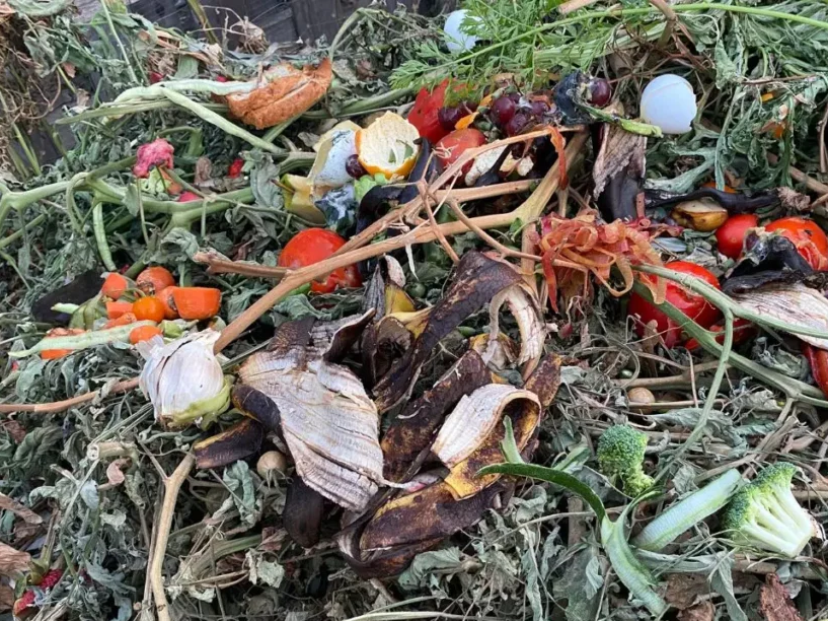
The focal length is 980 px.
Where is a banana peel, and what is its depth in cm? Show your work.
Pixel: (461, 484)
Edge pixels: (362, 575), (552, 355)
Apparent size = sqrt((552 - 362)**2 + (575 - 355)**2) = 291 px
Physical size ~ 16.4 cm
Depth = focal length * physical size / apparent size = 980 * 16.4 / 291 = 55.2 cm
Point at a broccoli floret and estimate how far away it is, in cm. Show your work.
Pixel: (769, 513)
Edge pixels: (755, 478), (788, 557)
Apparent size = sqrt((788 - 755)**2 + (557 - 478)**2) = 86 px
Physical size ~ 4.7 cm
Depth = focal length * physical size / apparent size = 980 * 4.7 / 86 = 53.6 cm
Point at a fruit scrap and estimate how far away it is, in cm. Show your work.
Pixel: (594, 255)
Edge pixels: (534, 245), (661, 261)
Apparent size = sqrt((661 - 534)**2 + (261 - 245)**2) = 128 px
Physical size ~ 8.1 cm
Depth = focal length * physical size / apparent size = 980 * 8.1 / 128 = 62.0 cm
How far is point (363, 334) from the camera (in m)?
0.617
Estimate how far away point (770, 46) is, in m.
0.741
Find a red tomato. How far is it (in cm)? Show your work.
Pixel: (678, 302)
Edge pixels: (634, 329), (717, 280)
Apparent size = sqrt((717 - 634)**2 + (329 - 280)**2) = 96 px
Physical size ~ 6.3 cm
Depth = focal length * physical size / apparent size = 980 * 6.3 / 96 = 64.3 cm
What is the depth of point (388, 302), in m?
0.641
